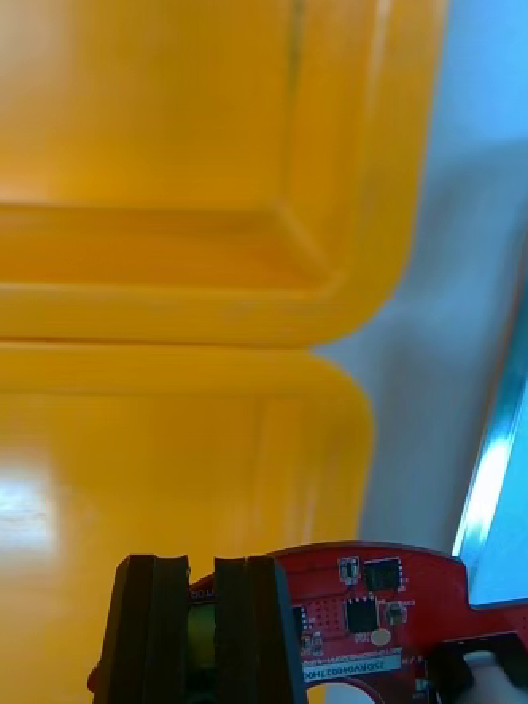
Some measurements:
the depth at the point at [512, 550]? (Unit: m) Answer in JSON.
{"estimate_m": 0.292}
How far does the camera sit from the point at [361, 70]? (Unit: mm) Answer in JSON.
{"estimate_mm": 144}
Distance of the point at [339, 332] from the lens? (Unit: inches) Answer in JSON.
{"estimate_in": 6.5}
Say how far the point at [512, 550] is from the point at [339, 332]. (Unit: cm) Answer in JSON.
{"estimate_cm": 17.9}
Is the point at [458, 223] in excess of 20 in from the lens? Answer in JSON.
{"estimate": false}
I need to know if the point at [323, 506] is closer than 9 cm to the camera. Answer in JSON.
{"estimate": false}
